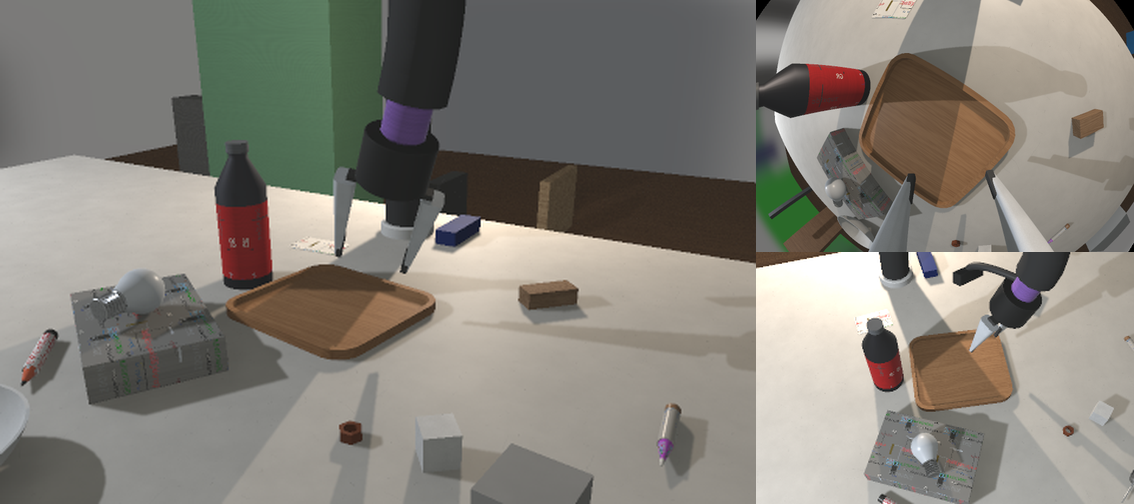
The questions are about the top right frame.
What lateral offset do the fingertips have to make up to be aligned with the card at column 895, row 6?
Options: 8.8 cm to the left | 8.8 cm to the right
8.8 cm to the left
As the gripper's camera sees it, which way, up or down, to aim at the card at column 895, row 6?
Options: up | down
up
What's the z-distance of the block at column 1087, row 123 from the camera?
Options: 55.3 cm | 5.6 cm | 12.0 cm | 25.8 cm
12.0 cm
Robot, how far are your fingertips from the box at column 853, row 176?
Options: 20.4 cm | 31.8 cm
20.4 cm
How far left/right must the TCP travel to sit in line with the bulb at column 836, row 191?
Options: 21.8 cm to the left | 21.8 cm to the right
21.8 cm to the left
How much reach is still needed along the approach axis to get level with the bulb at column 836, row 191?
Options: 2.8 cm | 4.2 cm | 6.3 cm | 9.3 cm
2.8 cm
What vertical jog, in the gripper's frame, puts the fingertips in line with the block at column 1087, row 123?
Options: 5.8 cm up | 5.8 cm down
5.8 cm up
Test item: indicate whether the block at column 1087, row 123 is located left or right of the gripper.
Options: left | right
right
